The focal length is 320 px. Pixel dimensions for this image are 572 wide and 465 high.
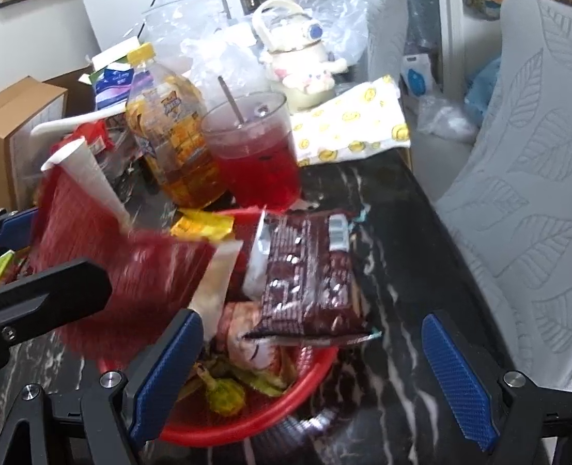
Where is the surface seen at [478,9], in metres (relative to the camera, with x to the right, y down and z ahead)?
(1.018, -1.221, 1.171)

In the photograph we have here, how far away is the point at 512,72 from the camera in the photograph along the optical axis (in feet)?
1.116

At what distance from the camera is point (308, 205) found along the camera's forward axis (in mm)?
324

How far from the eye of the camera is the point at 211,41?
0.411 metres

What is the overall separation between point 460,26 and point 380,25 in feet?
4.939

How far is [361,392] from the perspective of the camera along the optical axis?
0.603ft

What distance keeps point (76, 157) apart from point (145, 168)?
7.67 inches

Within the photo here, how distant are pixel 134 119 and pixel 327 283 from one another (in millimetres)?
267

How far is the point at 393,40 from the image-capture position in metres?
0.427

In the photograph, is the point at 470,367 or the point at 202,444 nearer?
the point at 470,367

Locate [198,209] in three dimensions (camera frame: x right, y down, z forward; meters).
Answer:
(-0.103, -0.026, 0.364)

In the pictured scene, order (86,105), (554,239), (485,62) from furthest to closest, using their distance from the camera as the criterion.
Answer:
(485,62) → (86,105) → (554,239)

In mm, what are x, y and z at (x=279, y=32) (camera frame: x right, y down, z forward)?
(-14, -276, 378)

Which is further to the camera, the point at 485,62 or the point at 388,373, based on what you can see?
the point at 485,62

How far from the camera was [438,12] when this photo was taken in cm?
137.6

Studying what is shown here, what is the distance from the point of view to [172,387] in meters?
0.085

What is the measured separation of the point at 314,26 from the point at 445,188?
3.784 ft

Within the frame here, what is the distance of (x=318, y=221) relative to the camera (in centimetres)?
18.6

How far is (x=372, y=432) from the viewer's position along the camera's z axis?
16.3 cm

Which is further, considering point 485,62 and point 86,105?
point 485,62

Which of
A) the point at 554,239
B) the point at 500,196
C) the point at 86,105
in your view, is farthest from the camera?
the point at 86,105

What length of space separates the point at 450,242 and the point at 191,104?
282mm

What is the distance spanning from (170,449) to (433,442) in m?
0.178
